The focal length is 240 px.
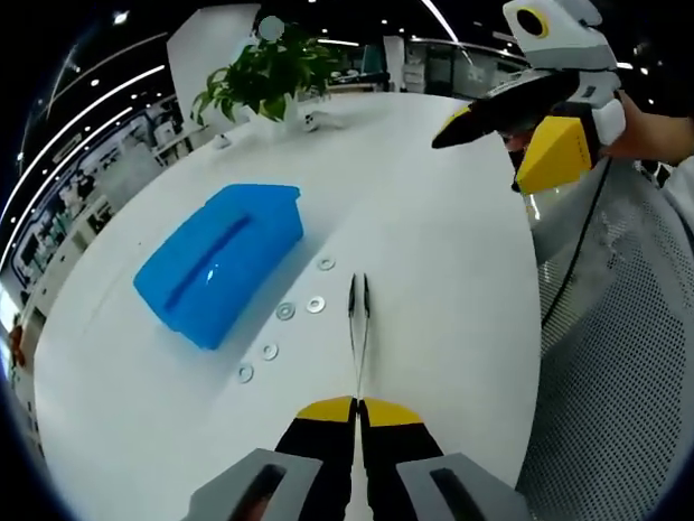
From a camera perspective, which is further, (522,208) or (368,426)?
(522,208)

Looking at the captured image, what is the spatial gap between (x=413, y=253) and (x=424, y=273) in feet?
0.08

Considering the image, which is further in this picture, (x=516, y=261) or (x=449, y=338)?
(x=516, y=261)

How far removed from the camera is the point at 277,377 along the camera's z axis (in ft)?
0.49

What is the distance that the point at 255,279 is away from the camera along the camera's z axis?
0.656 ft

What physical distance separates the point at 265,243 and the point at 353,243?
0.08 metres

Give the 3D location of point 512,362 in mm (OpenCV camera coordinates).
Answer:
(121, 72, 130)

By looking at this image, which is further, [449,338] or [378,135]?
[378,135]

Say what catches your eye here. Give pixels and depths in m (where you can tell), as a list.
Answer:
- washers (313,306): 0.187 m
- container (219,261)
- tweezers (367,297): 0.181 m

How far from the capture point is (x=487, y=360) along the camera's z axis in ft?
0.45

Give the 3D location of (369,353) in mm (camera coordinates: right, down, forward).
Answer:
(16, 64, 154)

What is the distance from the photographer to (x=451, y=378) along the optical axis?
5.22 inches

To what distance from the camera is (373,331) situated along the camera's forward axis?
166mm

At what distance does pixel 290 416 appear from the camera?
12.8 centimetres

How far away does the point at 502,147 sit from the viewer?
1.403 feet

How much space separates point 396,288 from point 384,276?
1.6 cm

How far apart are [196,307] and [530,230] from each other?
0.35 metres

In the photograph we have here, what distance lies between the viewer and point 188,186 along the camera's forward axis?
45.9 cm
